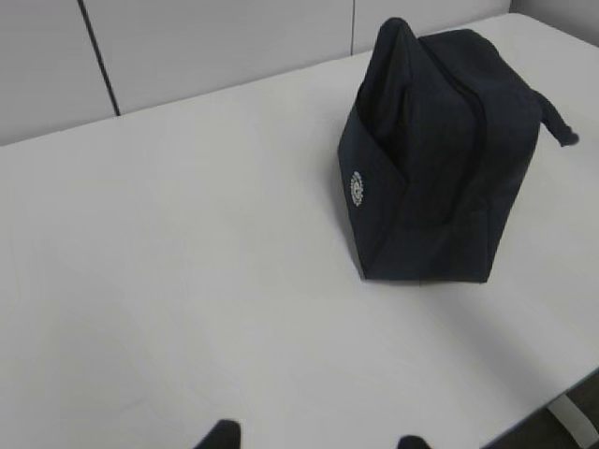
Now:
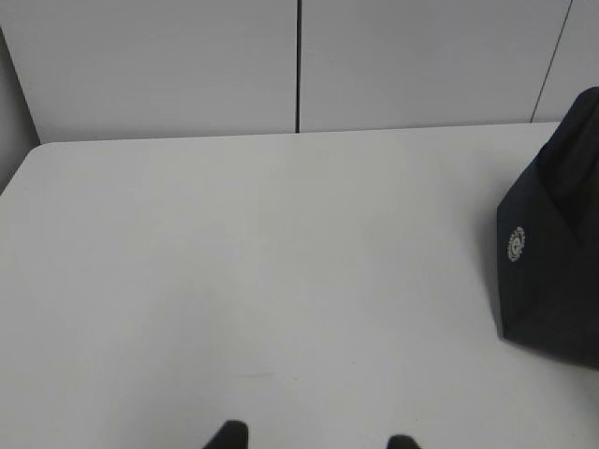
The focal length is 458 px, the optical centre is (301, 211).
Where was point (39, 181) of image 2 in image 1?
out of view
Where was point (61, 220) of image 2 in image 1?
out of view
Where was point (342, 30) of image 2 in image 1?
out of view
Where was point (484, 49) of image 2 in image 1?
out of view
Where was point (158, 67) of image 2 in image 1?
out of view
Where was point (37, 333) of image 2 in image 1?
out of view
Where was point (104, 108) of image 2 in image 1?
out of view
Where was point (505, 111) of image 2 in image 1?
[327, 48]
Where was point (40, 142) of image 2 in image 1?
out of view
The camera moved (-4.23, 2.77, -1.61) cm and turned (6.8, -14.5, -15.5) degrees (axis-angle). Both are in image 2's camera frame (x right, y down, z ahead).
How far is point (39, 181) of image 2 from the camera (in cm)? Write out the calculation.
In image 1: out of view, so can't triangulate
Estimated depth ≈ 54.7 cm
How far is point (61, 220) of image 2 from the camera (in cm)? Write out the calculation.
In image 1: out of view, so can't triangulate
Estimated depth ≈ 50.2 cm
